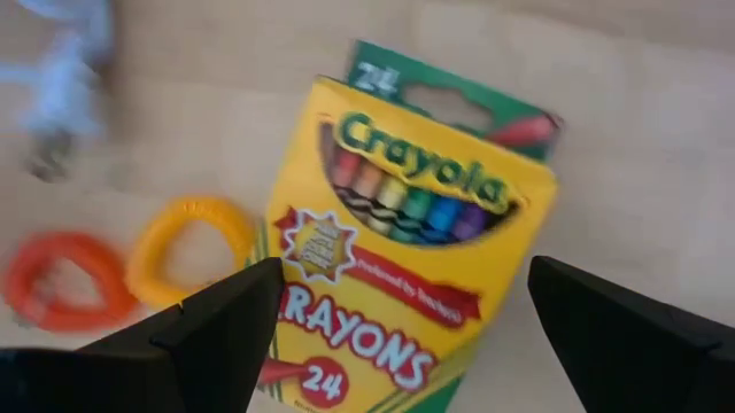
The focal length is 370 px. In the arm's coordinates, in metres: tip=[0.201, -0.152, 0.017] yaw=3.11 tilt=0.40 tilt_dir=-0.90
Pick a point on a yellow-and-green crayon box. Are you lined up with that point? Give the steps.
Yellow-and-green crayon box: at (404, 231)
Where the gripper would land: (404, 270)
Error right in the picture ≈ 0.002 m
Error up in the picture ≈ 0.013 m
Picture right, in the arm's axes = (cos(yaw), sin(yaw)) = (cos(3.11), sin(3.11)) = (-1.000, 0.032)
Picture up, in the arm's axes = (-sin(yaw), cos(yaw)) = (-0.032, -1.000)
Move = error right · picture right + error up · picture up = 0.002 · (-1.000, 0.032) + 0.013 · (-0.032, -1.000) = (-0.002, -0.013) m
New position = tip + move = (0.201, -0.152) + (-0.002, -0.013) = (0.199, -0.165) m
Distance to move = √((-0.002)² + (-0.013)²) = 0.013 m
Lined up (within 0.02 m)? 0.013 < 0.02, so yes
